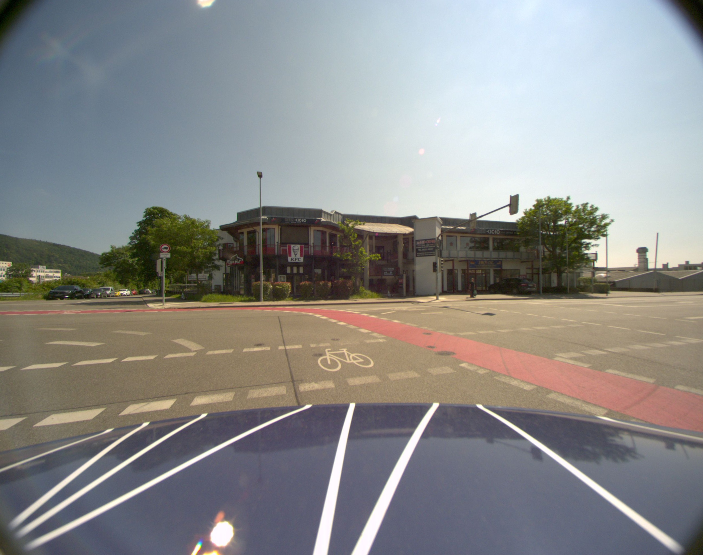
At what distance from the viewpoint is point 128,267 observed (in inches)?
2511

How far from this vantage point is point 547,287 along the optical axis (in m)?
29.2

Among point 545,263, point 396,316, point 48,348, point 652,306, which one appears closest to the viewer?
point 48,348

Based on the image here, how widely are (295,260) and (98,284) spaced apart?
44.6m

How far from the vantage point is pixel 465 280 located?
29700 millimetres

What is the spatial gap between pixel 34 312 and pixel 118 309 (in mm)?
3381

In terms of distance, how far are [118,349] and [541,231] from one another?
105 ft

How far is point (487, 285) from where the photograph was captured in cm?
3052

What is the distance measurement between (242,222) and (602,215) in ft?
118

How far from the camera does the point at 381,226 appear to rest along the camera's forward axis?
27.2m

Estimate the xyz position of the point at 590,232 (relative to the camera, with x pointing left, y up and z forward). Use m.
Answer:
(-24.09, 4.79, 25.00)

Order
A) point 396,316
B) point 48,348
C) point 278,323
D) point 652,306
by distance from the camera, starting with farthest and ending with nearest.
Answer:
point 652,306 > point 396,316 > point 278,323 > point 48,348

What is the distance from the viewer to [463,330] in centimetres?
771

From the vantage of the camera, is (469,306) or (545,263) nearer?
(469,306)

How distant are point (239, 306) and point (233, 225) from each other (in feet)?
36.3

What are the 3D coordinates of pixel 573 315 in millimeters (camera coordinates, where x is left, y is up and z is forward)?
(-9500, -1503, 10617)

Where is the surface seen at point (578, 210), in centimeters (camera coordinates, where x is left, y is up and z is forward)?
(-2446, 757, 2671)

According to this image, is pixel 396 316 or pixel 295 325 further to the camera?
pixel 396 316

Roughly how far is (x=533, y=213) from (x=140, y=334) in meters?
34.1

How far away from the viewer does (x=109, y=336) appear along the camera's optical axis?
7.14m

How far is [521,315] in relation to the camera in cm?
1065

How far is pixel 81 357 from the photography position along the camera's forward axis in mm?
5299
